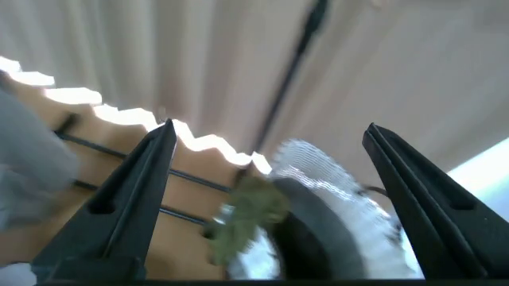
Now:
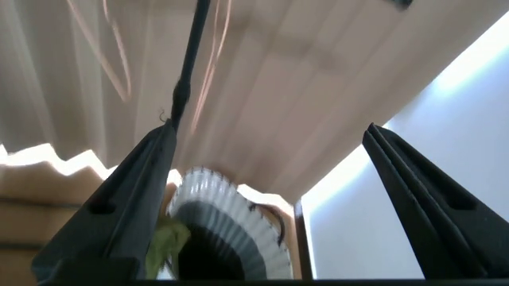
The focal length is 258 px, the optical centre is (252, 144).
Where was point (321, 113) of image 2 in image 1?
[452, 96]
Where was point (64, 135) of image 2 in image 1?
[160, 98]
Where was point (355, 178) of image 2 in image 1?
[492, 186]
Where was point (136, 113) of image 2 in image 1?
[231, 78]
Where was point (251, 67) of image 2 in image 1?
[375, 25]
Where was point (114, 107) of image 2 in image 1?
[211, 70]
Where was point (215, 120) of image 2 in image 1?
[314, 94]
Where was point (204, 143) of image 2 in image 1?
[296, 123]
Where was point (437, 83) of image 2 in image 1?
out of view
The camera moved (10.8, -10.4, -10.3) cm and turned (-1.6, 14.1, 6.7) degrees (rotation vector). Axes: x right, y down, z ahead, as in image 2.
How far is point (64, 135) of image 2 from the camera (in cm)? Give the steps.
In image 1: (160, 98)
Lens distortion: small
Corrected for the turn = (160, 98) rotated by (1.6, -14.1, -6.7) degrees = (73, 100)
Shift in y = 100 - 135 = -35 px
Pixels from centre = 100 - 144 = -44 px
Depth = (focal length × move down - pixels from centre × move ahead) / shift = (258 × (-10.4) - (-44) × (-10.3)) / (-35) = (-2683.2 - 453.2) / (-35) = -3136.4 / (-35) = 89.6 cm
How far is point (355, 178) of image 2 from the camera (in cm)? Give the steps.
In image 1: (492, 186)
Lens distortion: too large to triangulate
Depth ≈ 99.4 cm
